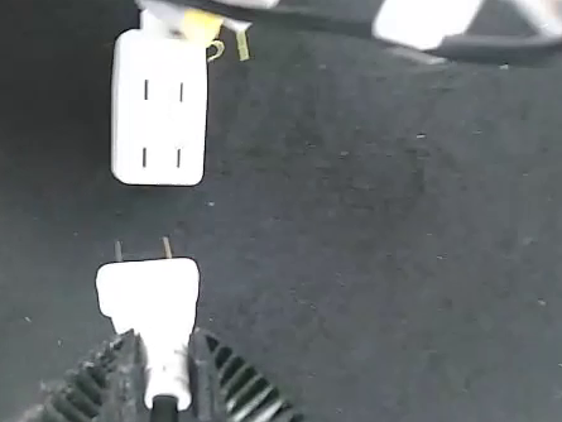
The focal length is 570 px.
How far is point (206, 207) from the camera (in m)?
0.222
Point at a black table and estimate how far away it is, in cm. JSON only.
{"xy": [442, 296], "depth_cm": 27.0}
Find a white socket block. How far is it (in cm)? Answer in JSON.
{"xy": [158, 123], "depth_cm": 18.7}
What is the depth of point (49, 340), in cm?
22.1
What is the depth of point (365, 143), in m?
0.233
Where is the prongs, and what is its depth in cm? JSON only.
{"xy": [168, 248], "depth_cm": 22.2}
